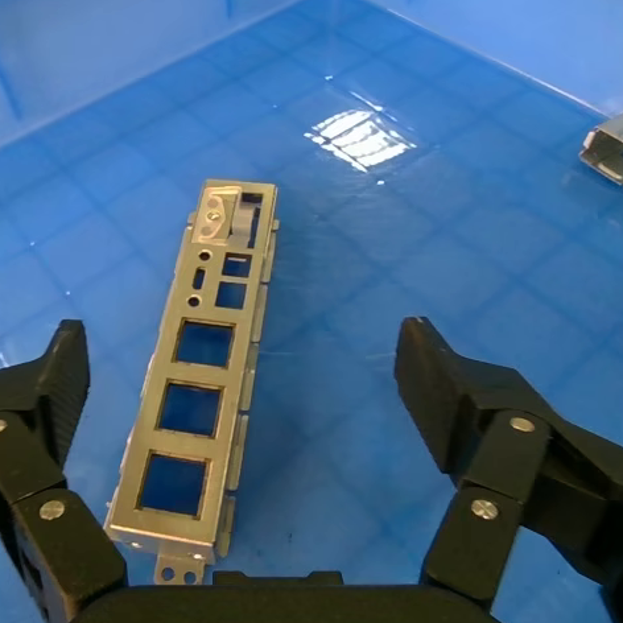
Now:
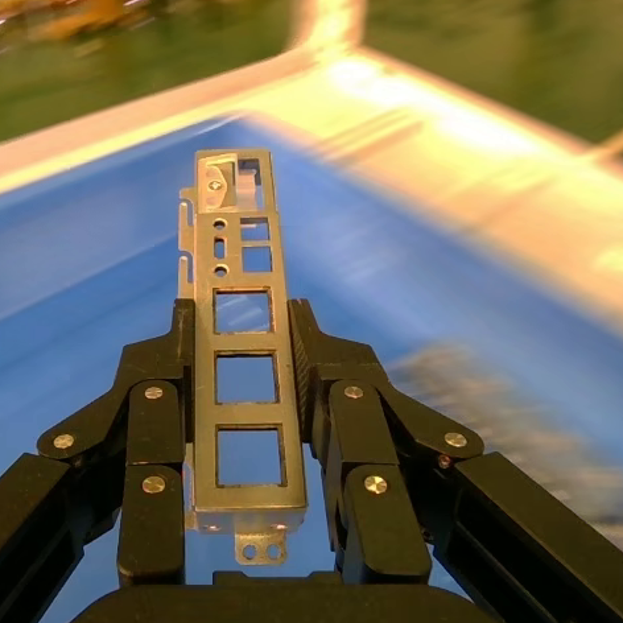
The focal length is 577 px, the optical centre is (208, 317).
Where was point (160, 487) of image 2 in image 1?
on the gripper
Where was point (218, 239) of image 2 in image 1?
moved
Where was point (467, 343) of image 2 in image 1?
out of view
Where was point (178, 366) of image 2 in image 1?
on the gripper
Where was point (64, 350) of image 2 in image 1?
[127, 154]
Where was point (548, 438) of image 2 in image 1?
out of view
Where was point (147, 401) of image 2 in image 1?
on the gripper
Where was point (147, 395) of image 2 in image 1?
on the gripper
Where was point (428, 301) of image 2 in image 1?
out of view
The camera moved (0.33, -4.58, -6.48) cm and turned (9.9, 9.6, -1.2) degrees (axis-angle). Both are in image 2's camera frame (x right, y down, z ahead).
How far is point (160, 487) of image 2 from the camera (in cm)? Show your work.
Same point in image 1: it moves with the camera, so can't triangulate
Estimated depth ≈ 9.4 cm
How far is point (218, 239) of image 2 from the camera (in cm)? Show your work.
Same point in image 1: it moved, so can't triangulate
Estimated depth ≈ 17.7 cm
